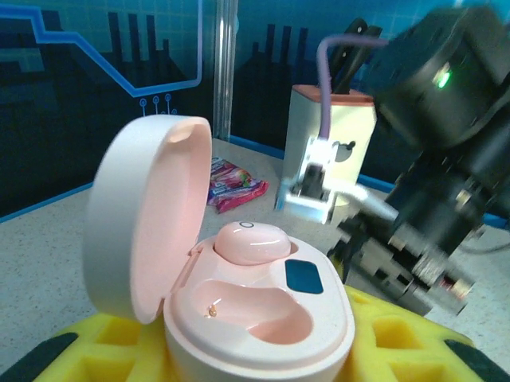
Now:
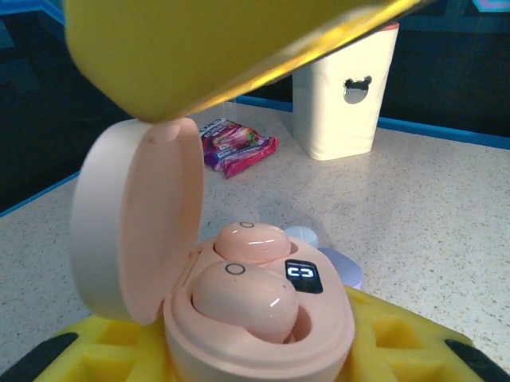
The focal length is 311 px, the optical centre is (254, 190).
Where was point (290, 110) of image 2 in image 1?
[280, 156]
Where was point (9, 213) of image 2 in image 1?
[6, 221]
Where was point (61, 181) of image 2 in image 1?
[59, 196]
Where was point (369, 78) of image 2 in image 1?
[353, 143]
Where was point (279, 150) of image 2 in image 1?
[268, 193]
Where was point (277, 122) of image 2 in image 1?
[267, 166]
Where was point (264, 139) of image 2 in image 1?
[256, 182]
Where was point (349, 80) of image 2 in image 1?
[336, 142]
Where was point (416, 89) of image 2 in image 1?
[391, 154]
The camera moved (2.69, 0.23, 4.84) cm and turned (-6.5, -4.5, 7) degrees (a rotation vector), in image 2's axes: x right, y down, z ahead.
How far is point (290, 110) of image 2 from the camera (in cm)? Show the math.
Same point in image 1: (280, 156)
Lens distortion: small
Corrected for the turn = (280, 156) rotated by (6.5, 4.5, -7) degrees = (299, 115)
Disparity in x = 299 - 290 = 9 px, too small to triangulate
Depth ≈ 76.1 cm
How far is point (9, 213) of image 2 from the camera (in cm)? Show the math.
Same point in image 1: (6, 221)
Lens distortion: small
Corrected for the turn = (6, 221) rotated by (6.5, 4.5, -7) degrees = (49, 212)
Disparity in x = 49 - 9 = 40 px
Pixels from centre = 49 - 254 = -205 px
Depth = (focal length × move right - pixels from centre × move ahead) / disparity = (311 × 2.69 - (-205) × 4.84) / 40 = (836.59 - (-992.2)) / 40 = 1828.79 / 40 = 45.7 cm
